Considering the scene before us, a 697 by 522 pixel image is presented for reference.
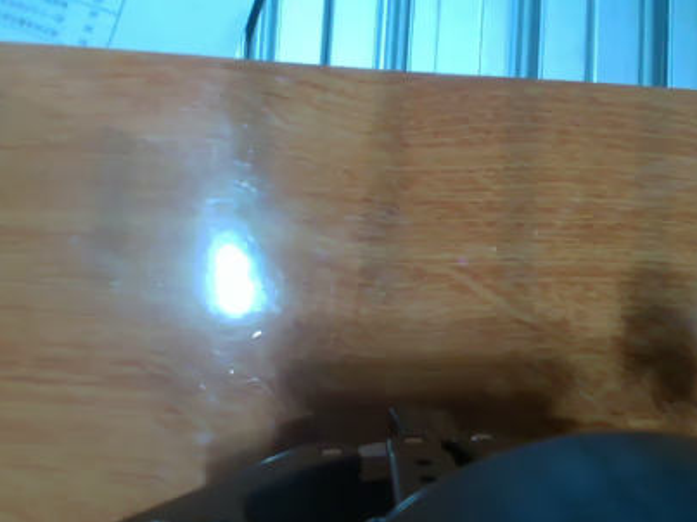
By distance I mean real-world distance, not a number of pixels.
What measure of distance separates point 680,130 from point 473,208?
7.7 centimetres

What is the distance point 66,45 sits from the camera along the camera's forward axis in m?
0.254

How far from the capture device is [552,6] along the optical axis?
27.6cm

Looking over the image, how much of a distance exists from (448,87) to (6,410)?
18.0cm

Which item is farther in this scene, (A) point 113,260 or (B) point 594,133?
(B) point 594,133

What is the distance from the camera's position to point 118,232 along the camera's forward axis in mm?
252

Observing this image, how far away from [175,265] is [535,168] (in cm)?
12.5

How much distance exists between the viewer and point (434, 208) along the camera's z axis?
10.42 inches

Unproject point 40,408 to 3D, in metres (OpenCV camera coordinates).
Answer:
(-0.098, 0.047, 0.245)

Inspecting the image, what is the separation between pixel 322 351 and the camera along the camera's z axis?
0.843 ft

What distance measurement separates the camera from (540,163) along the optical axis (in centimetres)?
27.0

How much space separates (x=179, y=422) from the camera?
250mm

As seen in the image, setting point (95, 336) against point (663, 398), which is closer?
point (95, 336)

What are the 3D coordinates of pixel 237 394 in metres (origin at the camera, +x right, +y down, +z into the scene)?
(-0.036, 0.044, 0.253)

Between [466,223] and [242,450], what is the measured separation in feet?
0.344

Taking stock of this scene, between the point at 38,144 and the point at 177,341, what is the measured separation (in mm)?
79

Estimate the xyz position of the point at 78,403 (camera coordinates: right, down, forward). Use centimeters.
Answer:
(-8.7, 4.6, 24.6)

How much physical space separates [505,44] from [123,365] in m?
0.169

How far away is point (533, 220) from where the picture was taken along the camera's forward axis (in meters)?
0.269

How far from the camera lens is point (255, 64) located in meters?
0.261
